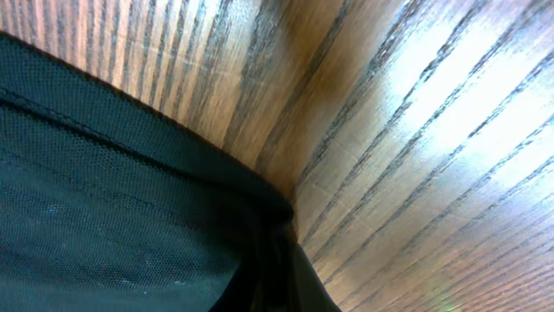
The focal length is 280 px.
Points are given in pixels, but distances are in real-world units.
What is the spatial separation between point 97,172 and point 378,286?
10.6cm

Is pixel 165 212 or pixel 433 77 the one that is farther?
pixel 165 212

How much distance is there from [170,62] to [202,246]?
0.205ft

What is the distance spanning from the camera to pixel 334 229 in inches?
3.57

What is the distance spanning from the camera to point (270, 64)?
0.06 m

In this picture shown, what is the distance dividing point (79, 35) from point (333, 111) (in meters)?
0.06

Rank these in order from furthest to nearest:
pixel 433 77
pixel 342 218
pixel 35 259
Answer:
1. pixel 35 259
2. pixel 342 218
3. pixel 433 77

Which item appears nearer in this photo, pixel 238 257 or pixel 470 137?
pixel 470 137

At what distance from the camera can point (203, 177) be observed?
0.08 metres

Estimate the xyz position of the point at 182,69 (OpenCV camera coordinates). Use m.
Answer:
(-0.021, -0.020, 0.064)

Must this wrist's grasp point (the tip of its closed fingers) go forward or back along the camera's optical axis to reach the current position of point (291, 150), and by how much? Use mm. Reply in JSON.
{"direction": "back", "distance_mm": 20}

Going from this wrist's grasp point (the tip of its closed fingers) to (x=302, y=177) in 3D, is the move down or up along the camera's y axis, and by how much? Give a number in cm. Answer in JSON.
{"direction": "up", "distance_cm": 2.9}

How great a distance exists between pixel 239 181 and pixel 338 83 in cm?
3.9

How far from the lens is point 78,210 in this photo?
0.293 feet

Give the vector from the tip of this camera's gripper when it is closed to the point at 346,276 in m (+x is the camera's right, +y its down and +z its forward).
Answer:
(0.027, 0.011, 0.011)

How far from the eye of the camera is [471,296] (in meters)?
0.11

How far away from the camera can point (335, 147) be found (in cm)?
7.2

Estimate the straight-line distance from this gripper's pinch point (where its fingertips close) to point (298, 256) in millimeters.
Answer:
18

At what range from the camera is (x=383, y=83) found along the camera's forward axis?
2.43 inches

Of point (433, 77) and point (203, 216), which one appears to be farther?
point (203, 216)

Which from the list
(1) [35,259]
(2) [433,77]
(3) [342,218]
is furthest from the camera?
(1) [35,259]

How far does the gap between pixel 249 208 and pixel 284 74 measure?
43 mm

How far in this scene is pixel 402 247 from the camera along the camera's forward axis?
93mm

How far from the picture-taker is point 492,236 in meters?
0.09

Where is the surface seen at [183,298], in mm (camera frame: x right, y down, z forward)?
(-39, 62, 121)

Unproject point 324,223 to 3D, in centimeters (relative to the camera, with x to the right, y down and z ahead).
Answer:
(1.6, 2.2, 8.9)
